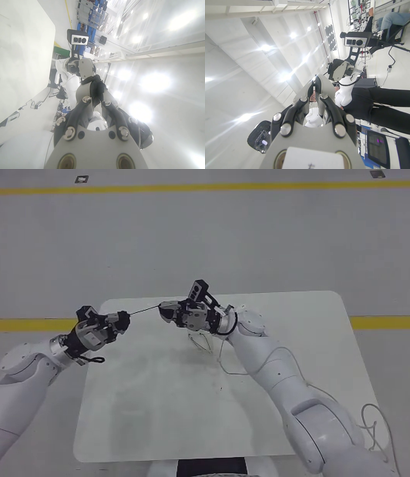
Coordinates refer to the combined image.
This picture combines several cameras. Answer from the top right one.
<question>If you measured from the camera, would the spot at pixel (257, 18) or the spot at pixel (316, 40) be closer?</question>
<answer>The spot at pixel (257, 18)</answer>
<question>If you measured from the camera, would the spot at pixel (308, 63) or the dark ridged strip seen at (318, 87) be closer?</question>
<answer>The dark ridged strip seen at (318, 87)</answer>
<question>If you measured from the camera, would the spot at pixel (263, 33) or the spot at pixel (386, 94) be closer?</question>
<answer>The spot at pixel (386, 94)</answer>
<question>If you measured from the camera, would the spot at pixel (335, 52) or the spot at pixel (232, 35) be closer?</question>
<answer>The spot at pixel (232, 35)</answer>
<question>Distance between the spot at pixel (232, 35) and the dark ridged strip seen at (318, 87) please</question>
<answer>350 cm</answer>
